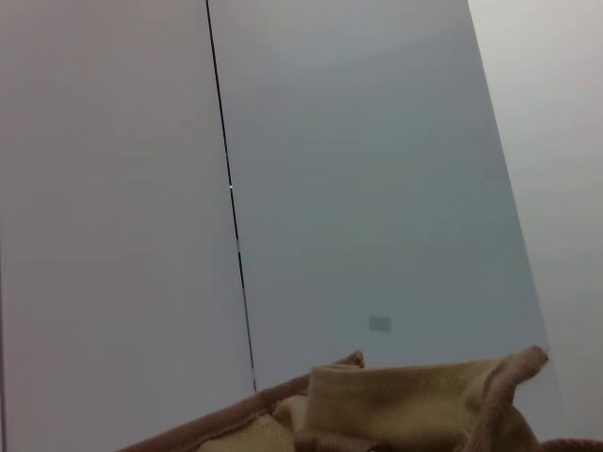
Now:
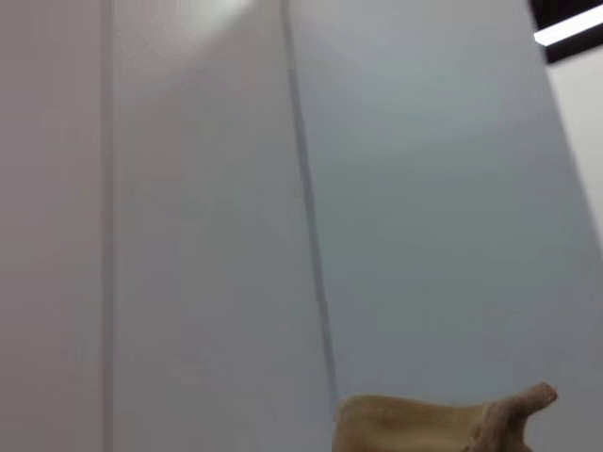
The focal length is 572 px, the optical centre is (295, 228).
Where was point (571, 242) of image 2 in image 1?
[487, 159]
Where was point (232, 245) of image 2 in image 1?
[150, 171]
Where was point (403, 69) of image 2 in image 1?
out of view
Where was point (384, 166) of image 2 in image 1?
[307, 87]
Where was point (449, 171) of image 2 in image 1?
[372, 92]
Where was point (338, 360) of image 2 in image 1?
[266, 284]
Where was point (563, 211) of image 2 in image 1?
[480, 128]
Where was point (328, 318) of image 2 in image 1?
[254, 244]
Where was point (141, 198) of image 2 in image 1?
[45, 120]
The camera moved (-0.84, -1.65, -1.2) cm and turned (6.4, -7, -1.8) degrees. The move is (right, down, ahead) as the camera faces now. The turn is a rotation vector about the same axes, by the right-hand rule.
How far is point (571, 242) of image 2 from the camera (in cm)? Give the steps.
In image 1: (487, 159)
Lens distortion: small
With the camera's turn undone = (487, 159) rotated by (-6.4, 7, 1.8) degrees = (568, 229)
Parallax in y = 229 - 242 = -13 px
Pixels from centre = 229 - 228 = 1 px
Depth = (focal length × move down - pixels from centre × move ahead) / parallax = (572 × (-1.65) - 1 × (-1.2)) / (-13) = (-943.8 - (-1.2)) / (-13) = -942.6 / (-13) = 72.5 cm
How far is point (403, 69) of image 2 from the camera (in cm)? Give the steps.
In image 1: out of view, so can't triangulate
Estimated depth ≈ 91.2 cm
